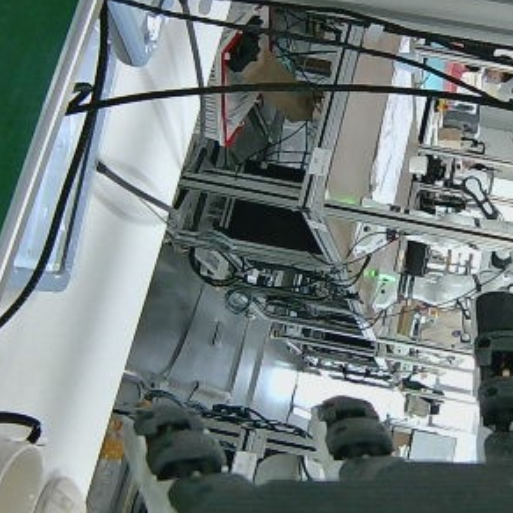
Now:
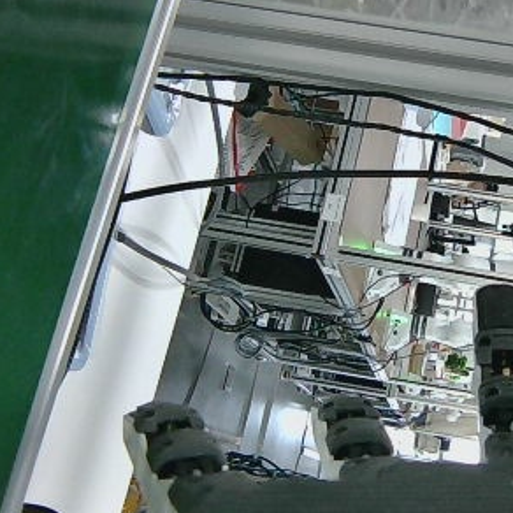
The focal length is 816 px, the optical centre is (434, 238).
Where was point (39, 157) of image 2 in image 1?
out of view
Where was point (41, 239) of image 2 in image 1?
out of view
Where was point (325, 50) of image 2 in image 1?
out of view
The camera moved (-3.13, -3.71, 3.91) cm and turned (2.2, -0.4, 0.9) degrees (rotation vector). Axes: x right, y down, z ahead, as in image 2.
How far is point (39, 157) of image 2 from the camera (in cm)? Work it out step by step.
Same point in image 1: out of view, so can't triangulate
Estimated depth ≈ 23.2 cm
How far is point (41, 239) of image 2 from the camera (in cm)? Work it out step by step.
Same point in image 1: out of view, so can't triangulate
Estimated depth ≈ 24.1 cm
